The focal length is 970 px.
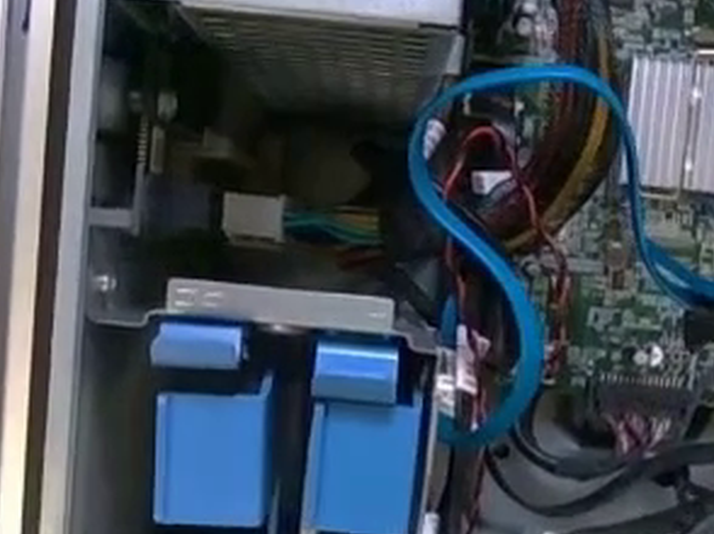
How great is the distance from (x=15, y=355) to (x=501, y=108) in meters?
0.19

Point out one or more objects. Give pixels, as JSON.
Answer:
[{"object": "blue cable", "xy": [501, 268]}]

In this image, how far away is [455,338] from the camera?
0.27m

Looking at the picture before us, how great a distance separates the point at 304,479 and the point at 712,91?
203 mm

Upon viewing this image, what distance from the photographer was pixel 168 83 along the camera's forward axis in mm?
206

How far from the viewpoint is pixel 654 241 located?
0.32 meters

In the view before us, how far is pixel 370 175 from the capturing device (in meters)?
0.31

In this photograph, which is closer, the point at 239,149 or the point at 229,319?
the point at 229,319

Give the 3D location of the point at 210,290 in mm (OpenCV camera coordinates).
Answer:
(-28, 5, 188)

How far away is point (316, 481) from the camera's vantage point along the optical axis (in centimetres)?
18.6

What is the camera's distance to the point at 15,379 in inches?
13.48

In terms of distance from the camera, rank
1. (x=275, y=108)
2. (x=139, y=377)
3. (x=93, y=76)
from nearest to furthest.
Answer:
(x=93, y=76) → (x=139, y=377) → (x=275, y=108)

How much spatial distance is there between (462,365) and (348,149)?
88mm

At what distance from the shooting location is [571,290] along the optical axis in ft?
1.05

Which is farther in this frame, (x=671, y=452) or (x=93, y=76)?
(x=671, y=452)

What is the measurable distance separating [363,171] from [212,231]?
11.2cm

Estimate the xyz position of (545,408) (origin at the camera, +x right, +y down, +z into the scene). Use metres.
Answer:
(0.065, 0.049, 0.327)

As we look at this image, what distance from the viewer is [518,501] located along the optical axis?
333 millimetres
